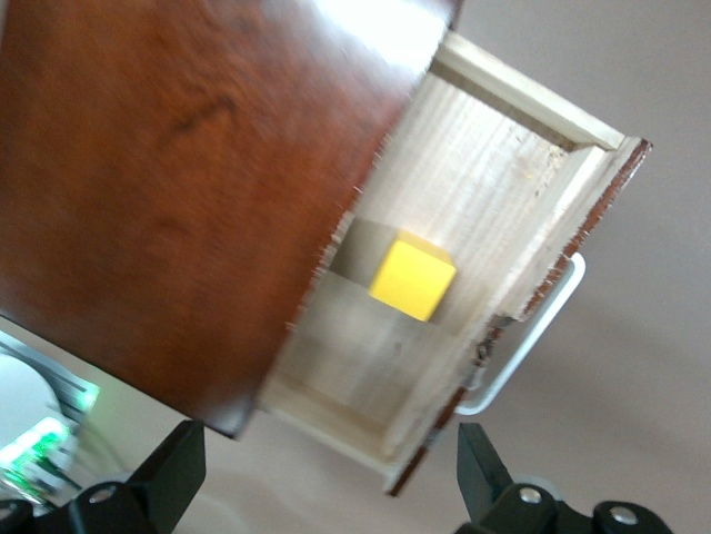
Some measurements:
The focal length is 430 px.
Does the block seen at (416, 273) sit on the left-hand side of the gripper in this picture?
No

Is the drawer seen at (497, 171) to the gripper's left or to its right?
Right

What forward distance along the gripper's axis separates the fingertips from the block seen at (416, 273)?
0.161 m

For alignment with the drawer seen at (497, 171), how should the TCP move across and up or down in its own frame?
Right 0.120 m / up 0.125 m

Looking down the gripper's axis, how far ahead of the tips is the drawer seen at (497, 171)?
0.188 m

